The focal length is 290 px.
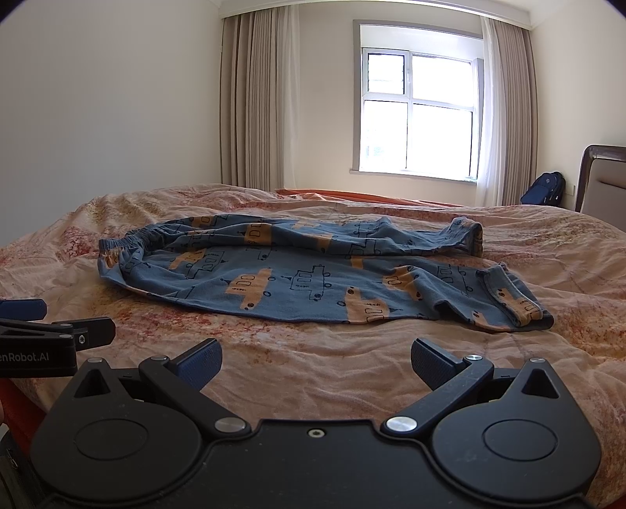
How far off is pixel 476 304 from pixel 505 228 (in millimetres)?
363

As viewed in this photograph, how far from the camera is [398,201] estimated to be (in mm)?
1362

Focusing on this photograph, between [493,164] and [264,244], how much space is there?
2679 millimetres

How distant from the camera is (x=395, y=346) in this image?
0.214 meters

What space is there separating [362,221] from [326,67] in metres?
2.571

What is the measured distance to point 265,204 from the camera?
2.451 feet

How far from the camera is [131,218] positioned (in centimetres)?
56.9

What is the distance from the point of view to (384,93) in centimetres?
290.1

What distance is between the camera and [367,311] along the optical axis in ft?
0.898

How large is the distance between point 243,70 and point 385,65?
166.6 cm

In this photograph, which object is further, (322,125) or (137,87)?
(322,125)

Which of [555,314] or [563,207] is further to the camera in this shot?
[563,207]

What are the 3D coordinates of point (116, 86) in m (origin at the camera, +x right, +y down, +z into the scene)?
(-1.242, -1.142, 1.230)

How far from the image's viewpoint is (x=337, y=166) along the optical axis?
2678 millimetres

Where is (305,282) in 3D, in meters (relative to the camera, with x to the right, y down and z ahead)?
(-0.012, 0.013, 0.340)

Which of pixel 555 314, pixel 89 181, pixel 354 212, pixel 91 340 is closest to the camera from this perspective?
pixel 91 340

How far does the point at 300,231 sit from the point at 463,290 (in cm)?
25.2

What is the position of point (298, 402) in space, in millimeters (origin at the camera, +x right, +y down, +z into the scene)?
(-11, 83, 171)

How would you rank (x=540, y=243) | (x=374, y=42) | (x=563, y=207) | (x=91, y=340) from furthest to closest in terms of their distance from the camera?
(x=374, y=42) → (x=563, y=207) → (x=540, y=243) → (x=91, y=340)

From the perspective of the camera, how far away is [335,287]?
32.1 cm

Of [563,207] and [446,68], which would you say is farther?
[446,68]

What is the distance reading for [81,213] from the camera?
1.707 ft

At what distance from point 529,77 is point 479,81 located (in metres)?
0.739
